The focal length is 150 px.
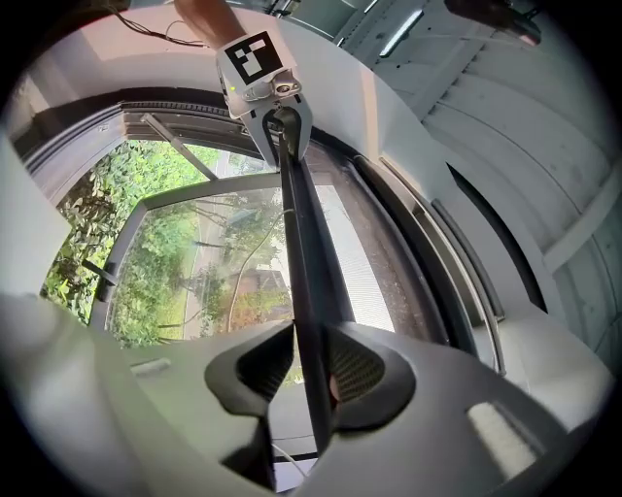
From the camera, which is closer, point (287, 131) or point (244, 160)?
point (287, 131)

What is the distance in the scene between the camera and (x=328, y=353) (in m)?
0.090

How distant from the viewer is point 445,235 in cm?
30.0

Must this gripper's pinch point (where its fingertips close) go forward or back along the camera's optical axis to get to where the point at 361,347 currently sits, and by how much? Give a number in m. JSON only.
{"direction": "back", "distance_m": 0.044}

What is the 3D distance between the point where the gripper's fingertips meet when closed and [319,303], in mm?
18

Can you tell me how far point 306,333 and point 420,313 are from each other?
0.756ft

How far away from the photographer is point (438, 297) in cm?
20.0

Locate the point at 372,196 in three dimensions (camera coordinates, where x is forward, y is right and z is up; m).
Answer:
(0.347, 0.158, 0.134)

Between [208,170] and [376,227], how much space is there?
0.529 metres

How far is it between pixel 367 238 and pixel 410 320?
0.199 m

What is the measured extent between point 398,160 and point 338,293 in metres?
0.636

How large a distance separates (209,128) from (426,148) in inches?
30.32

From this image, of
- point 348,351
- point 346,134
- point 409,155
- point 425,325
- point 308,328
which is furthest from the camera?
point 409,155

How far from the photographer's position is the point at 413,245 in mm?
255

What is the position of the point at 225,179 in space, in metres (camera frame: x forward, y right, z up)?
(0.423, -0.281, 0.233)

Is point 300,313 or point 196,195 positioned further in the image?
point 196,195

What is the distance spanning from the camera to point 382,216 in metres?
0.313

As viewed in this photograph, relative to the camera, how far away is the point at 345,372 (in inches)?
2.78

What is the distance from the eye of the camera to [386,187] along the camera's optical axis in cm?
34.1

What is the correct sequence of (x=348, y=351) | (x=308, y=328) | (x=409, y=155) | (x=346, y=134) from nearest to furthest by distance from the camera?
(x=348, y=351) → (x=308, y=328) → (x=346, y=134) → (x=409, y=155)

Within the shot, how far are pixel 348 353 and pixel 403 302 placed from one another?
0.764ft

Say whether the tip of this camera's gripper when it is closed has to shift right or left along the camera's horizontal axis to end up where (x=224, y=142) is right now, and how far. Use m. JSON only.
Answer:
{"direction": "left", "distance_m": 0.250}

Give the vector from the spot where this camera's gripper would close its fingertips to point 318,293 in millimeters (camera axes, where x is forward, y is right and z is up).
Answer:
(4, 13, 19)

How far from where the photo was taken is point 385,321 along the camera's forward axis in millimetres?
256

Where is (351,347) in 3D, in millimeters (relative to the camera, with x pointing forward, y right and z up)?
(69, 22, -53)

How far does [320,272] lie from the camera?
0.390 feet

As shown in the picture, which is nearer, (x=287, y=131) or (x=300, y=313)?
(x=300, y=313)
